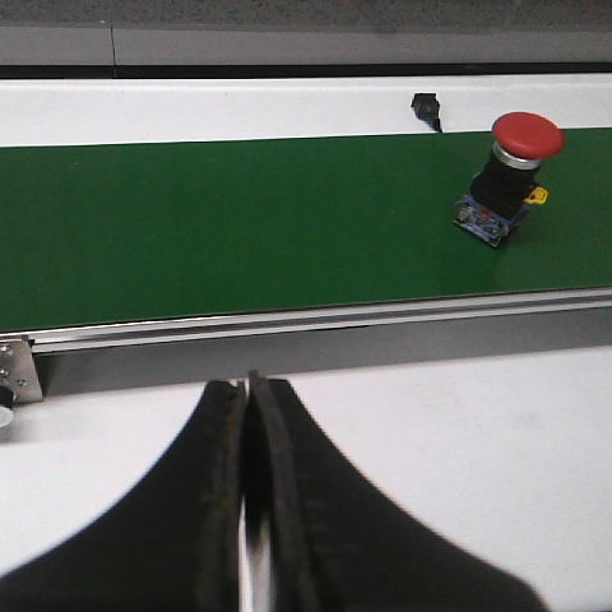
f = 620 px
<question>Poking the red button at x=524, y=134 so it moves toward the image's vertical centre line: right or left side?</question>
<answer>right</answer>
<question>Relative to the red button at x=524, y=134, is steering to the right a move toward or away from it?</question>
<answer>toward</answer>
